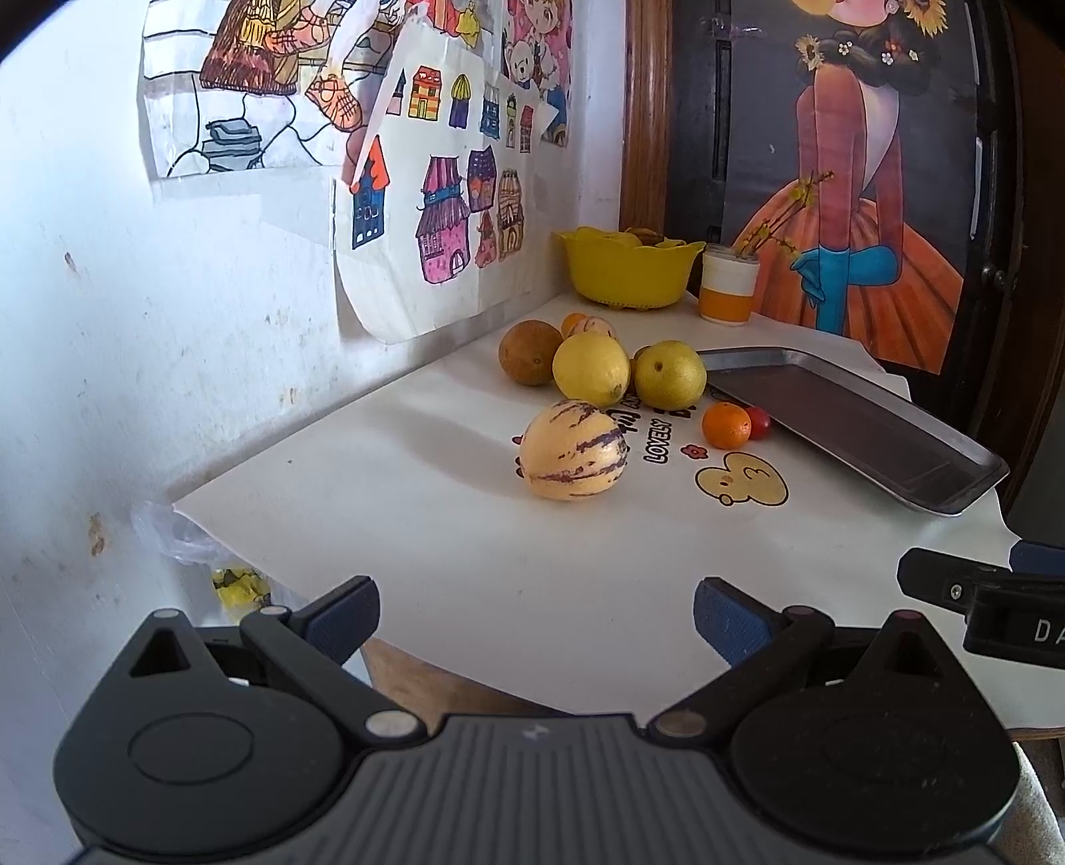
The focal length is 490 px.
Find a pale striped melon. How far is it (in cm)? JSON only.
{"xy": [574, 452], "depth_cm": 22.9}
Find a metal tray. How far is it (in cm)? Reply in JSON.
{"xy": [889, 440], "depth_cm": 33.7}
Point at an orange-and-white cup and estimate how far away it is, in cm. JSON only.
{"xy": [726, 293], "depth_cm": 60.9}
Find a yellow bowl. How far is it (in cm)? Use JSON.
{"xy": [612, 268], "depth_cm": 60.1}
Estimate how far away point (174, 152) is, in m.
0.145
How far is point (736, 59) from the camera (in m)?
0.683
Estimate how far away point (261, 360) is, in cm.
24.4
